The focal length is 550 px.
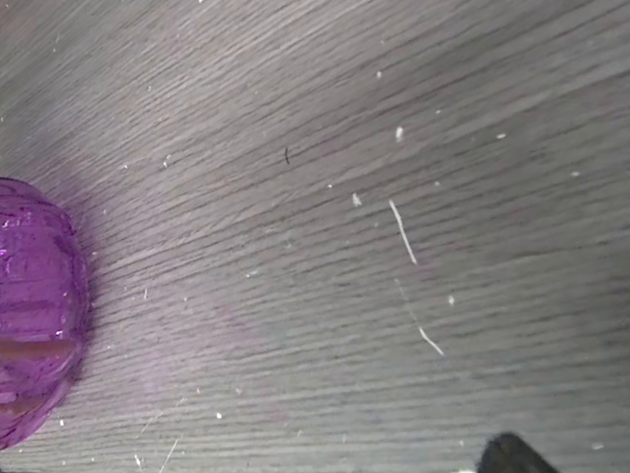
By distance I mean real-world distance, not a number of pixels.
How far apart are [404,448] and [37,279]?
14.1 centimetres

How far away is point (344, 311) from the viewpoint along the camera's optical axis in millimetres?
162

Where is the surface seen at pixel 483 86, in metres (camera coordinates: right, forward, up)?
(0.042, 0.141, 0.036)

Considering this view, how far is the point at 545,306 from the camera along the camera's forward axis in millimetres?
135

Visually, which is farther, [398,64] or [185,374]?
[185,374]

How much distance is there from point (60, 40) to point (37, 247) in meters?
0.106

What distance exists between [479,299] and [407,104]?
50mm

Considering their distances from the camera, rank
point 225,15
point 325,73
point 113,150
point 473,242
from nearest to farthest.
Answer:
point 473,242
point 325,73
point 225,15
point 113,150

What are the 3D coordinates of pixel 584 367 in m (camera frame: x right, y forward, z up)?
(0.056, 0.131, -0.025)

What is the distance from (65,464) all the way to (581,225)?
21.2 centimetres

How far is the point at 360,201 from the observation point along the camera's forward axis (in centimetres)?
15.9

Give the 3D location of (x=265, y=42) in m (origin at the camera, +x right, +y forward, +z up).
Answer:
(-0.017, 0.179, 0.062)

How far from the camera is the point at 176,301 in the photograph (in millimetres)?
199

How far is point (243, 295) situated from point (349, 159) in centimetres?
5.5

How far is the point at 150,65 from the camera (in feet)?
0.691

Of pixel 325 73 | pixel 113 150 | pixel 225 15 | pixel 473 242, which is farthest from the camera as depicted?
pixel 113 150

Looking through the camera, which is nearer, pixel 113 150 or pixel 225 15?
pixel 225 15

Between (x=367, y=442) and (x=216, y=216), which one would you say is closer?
(x=367, y=442)

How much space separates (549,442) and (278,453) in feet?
0.248

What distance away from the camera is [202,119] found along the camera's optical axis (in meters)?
0.194

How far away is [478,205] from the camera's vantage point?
0.467ft

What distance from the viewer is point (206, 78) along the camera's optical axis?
0.193 meters

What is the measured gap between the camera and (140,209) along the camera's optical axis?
211 millimetres
